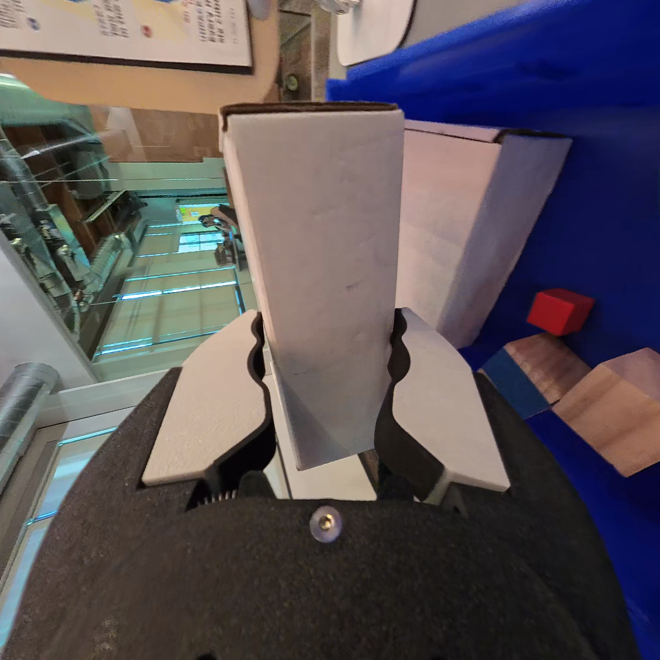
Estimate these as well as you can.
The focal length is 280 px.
Input: Any idea how far the larger plain wooden cube at pixel [614, 410] is from the small red cube at pixel [559, 312], in cm? Reply in plain English.
Output: It comes to 6 centimetres.
Input: Which one is less deep in the scene, the larger plain wooden cube at pixel [614, 410] or the shut white mailer at pixel [318, 250]? Reply in plain English.
Output: Pretty sure it's the shut white mailer.
Input: What's the z-distance of the small red cube at pixel [559, 312] from the camera, in cm? Reply in plain English.
Output: About 16 centimetres from the camera.
